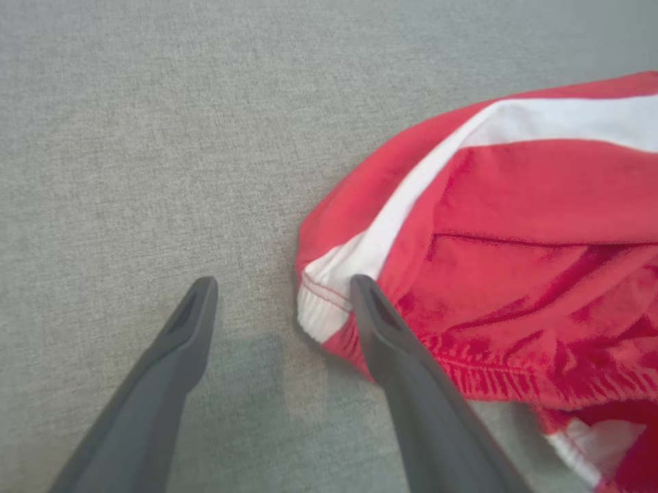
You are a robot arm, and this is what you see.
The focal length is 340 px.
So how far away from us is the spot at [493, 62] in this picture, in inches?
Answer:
9
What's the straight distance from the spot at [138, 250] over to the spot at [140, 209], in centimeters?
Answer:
2
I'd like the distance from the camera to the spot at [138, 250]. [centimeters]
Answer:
12
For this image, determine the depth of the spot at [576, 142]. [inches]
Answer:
5
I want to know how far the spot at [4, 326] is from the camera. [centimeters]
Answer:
10
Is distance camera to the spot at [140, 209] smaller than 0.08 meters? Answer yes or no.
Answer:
No.
